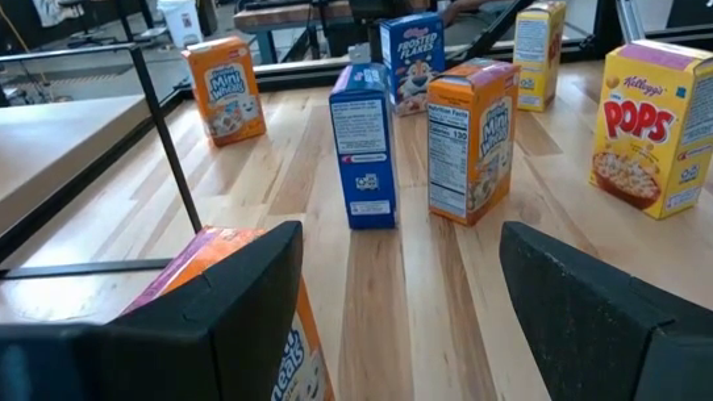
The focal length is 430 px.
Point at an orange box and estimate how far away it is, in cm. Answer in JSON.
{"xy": [303, 372], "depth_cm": 19.0}
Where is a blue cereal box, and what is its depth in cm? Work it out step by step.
Location: (411, 33)
Edge pixels: (410, 15), (418, 111)
Span in the image = √((418 − 410)² + (111 − 15)²) = 96 px
True span ≈ 12.6 cm
Distance = focal length × true span / span in the image = 430 × 12.6 / 96 = 56.4 cm
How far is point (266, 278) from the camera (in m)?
0.078
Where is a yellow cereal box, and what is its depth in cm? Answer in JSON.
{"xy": [668, 80], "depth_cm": 30.0}
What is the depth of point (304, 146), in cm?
53.7
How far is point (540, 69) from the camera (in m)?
0.523
